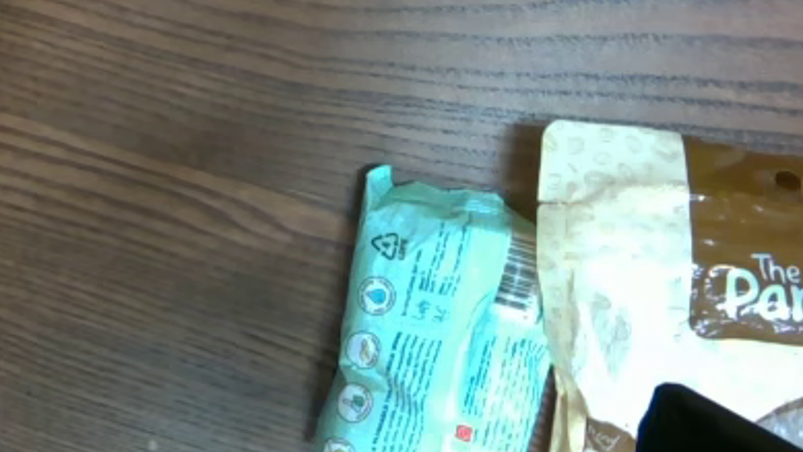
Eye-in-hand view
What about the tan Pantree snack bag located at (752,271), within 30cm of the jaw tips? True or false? true
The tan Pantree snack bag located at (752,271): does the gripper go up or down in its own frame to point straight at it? down
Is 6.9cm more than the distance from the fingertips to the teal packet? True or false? false
